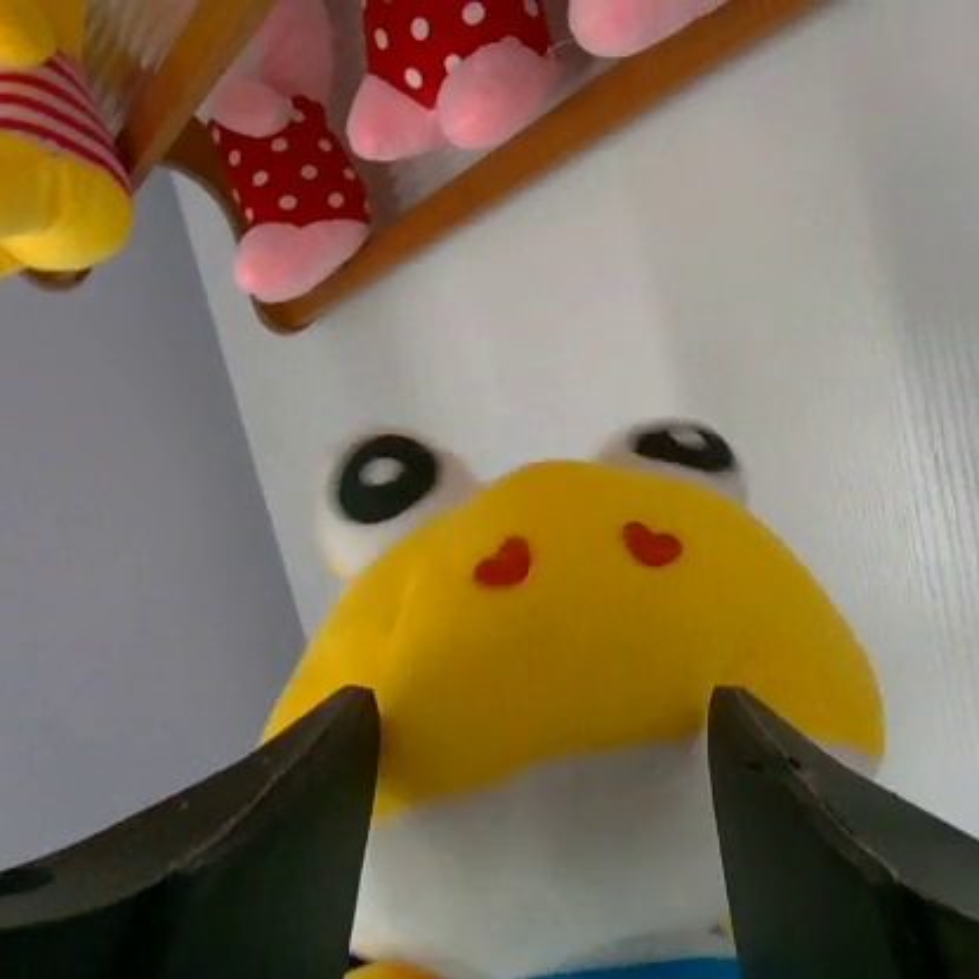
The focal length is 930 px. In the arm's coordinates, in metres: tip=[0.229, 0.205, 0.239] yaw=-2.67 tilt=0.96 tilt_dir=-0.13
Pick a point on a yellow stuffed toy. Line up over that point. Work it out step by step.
Yellow stuffed toy: pixel (543, 623)
Going straight down, the gripper lands at: (614, 669)
Offset right in the image ≈ -0.013 m
Offset up in the image ≈ 0.005 m
Image right, in the arm's axes = (cos(yaw), sin(yaw)) = (cos(-2.67), sin(-2.67)) = (-0.891, -0.454)
Image up, in the arm's axes = (-sin(yaw), cos(yaw)) = (0.454, -0.891)
Move = offset right × image right + offset up × image up = -0.013 × (-0.891, -0.454) + 0.005 × (0.454, -0.891) = (0.014, 0.001) m
Target = tip + move = (0.229, 0.205) + (0.014, 0.001) = (0.243, 0.206) m
Distance to move = √(0.014² + 0.001²) = 0.014 m
Already lined up (within 0.02 m)? 0.014 < 0.02, so yes
